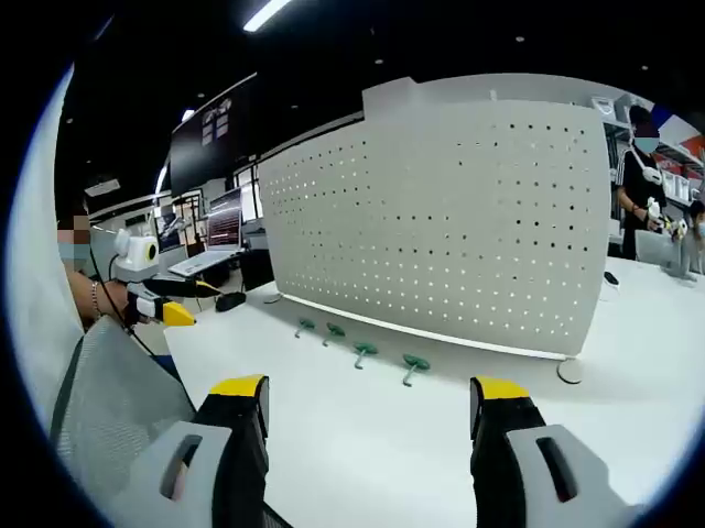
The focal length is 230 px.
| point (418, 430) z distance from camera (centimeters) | 21.1 |
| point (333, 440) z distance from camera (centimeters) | 20.7 |
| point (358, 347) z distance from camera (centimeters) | 37.2 |
